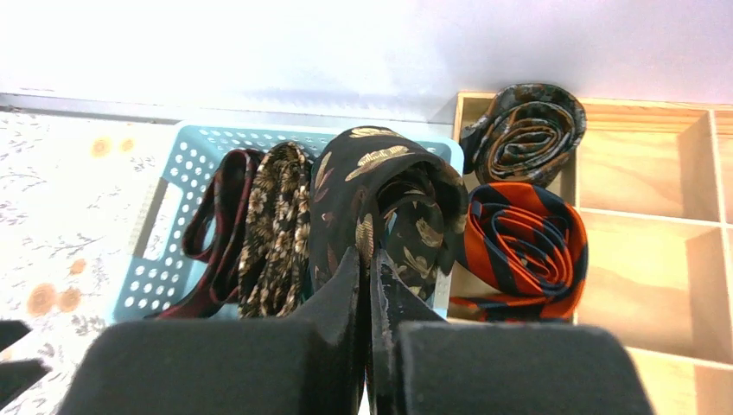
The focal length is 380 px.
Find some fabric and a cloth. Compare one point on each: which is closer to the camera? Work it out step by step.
Fabric: pixel (520, 142), depth ≈ 36.4 cm
Cloth: pixel (383, 181), depth ≈ 14.7 cm
Compare the depths: 14.7 < 36.4
Closer to the camera: cloth
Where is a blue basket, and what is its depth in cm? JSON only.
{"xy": [161, 278], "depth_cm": 37.8}
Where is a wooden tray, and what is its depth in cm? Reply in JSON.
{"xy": [645, 181], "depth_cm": 36.2}
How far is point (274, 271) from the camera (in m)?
0.345
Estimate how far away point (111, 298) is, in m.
0.333
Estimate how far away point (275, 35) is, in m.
0.341
